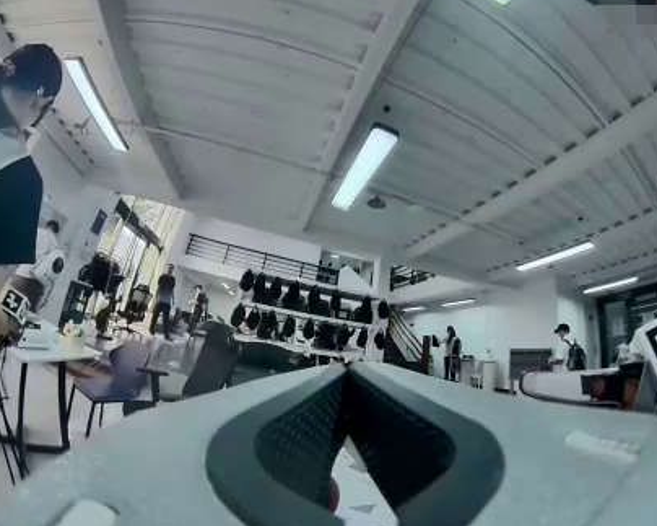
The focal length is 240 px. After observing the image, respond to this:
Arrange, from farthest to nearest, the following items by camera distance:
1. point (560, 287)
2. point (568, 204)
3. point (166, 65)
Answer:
point (560, 287) → point (568, 204) → point (166, 65)

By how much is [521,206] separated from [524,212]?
461 millimetres

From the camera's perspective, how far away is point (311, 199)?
2.929 meters

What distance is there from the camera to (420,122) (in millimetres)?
1749

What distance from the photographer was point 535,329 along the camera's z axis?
4.083 metres

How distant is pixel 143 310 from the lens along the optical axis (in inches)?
190.36

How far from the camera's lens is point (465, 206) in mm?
2705

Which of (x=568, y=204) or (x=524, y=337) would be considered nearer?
(x=568, y=204)

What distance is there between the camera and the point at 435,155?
205.7 centimetres

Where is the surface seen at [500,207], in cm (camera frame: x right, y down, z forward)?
(195.9, -61.4, 238.0)

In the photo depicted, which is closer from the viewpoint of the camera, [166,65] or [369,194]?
[166,65]

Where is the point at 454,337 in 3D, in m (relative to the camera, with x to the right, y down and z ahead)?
(3.029, 1.874, 5.445)

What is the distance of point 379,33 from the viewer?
108.2 centimetres

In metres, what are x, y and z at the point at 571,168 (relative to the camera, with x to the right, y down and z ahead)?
(2.196, -0.826, 1.524)

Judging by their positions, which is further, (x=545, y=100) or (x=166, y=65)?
(x=166, y=65)

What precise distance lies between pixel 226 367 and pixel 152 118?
8.269 feet

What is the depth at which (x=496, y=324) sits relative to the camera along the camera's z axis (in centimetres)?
483.3

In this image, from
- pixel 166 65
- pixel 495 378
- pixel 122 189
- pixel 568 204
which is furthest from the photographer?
pixel 495 378

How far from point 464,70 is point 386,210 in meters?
2.044

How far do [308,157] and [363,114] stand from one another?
817 millimetres

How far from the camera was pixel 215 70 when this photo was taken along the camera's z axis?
1.549 meters

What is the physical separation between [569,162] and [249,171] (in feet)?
11.246

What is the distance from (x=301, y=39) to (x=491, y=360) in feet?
21.262
